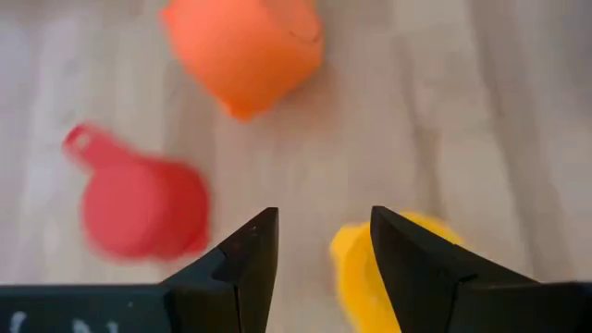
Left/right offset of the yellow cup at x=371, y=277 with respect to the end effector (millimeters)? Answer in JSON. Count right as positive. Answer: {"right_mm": 29}
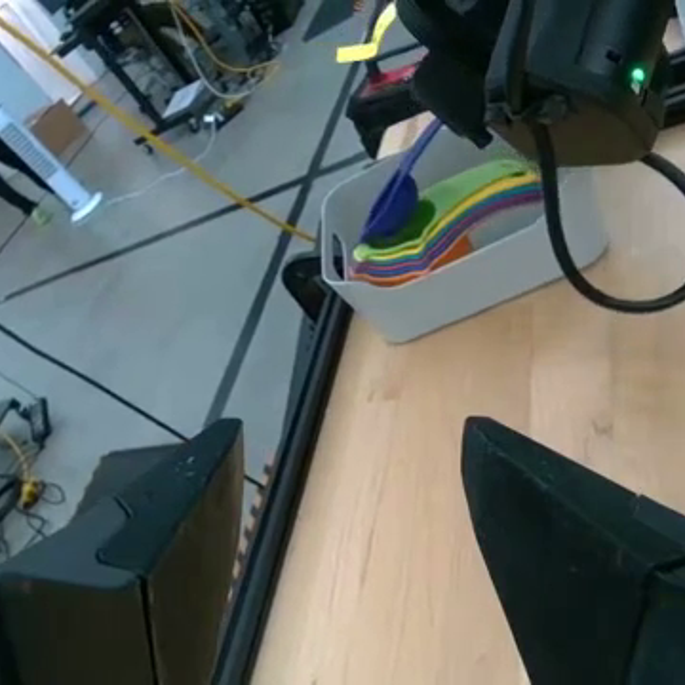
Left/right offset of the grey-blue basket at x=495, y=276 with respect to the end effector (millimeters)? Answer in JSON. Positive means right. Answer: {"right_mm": 128}
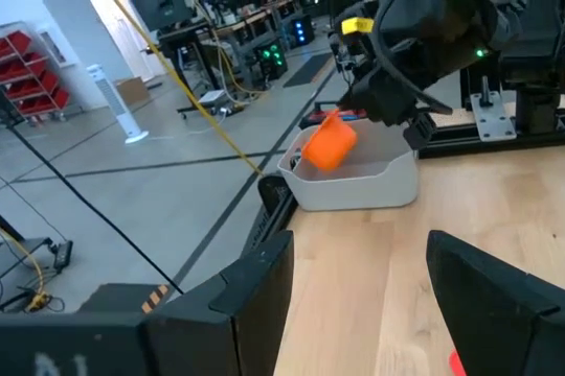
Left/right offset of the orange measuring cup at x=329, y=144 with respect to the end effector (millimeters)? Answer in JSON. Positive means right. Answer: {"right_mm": -12}
